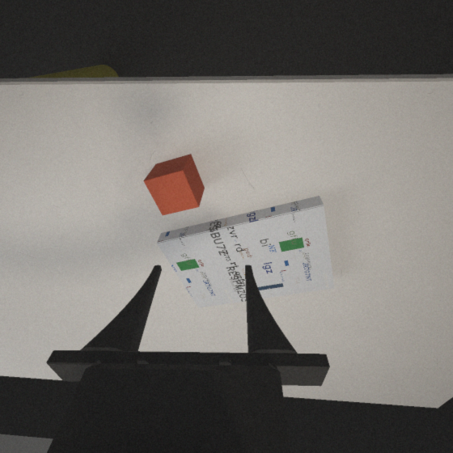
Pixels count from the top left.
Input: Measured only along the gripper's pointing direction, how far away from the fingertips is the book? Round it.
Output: about 11 cm
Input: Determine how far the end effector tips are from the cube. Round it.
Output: about 9 cm
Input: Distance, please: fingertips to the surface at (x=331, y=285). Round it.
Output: about 22 cm
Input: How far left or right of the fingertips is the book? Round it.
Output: 5 cm to the right
